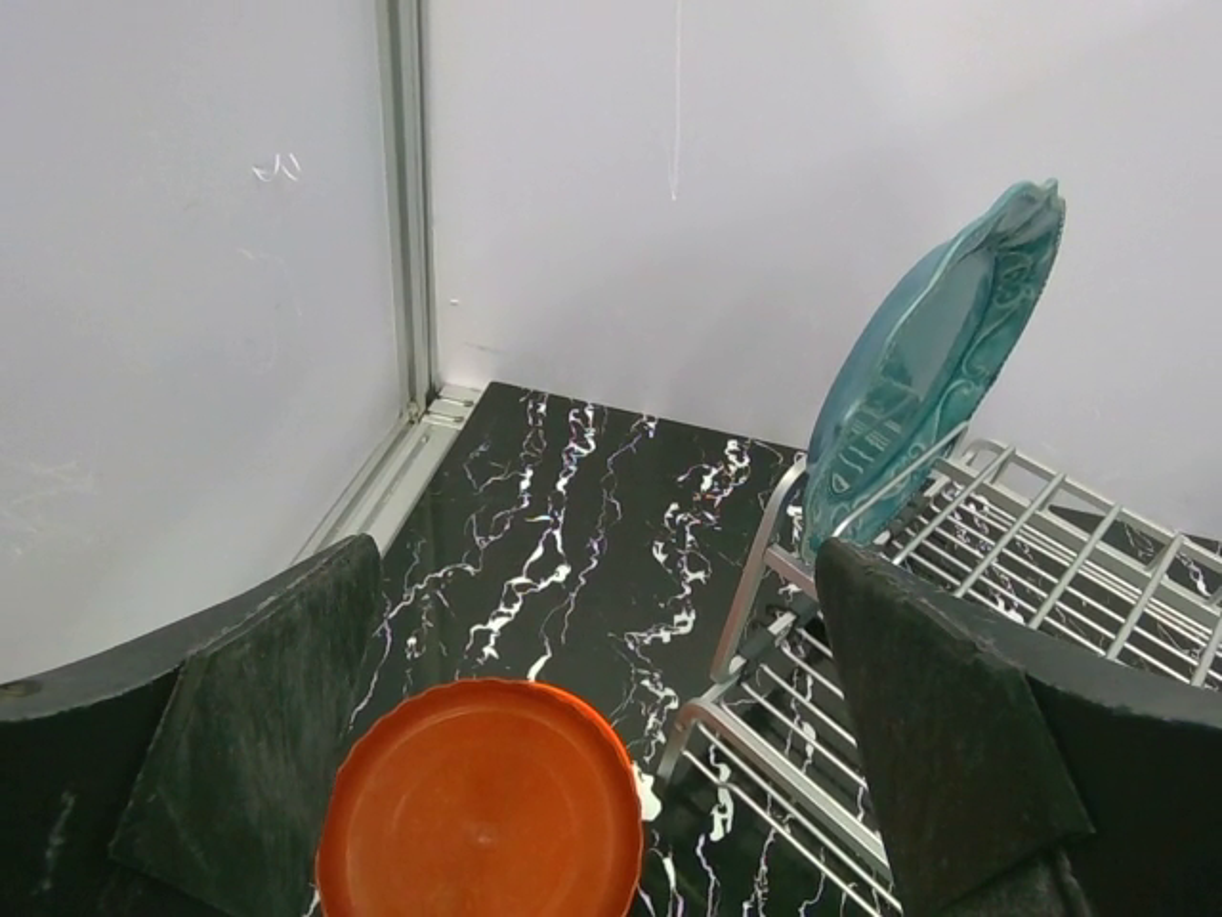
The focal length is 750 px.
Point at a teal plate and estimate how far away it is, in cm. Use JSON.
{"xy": [936, 344], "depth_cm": 37.8}
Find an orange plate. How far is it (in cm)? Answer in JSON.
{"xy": [485, 801], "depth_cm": 43.3}
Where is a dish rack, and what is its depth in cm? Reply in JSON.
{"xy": [1037, 564], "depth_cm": 68.8}
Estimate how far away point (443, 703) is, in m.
0.457
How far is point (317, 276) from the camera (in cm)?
56.7
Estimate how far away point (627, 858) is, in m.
0.415
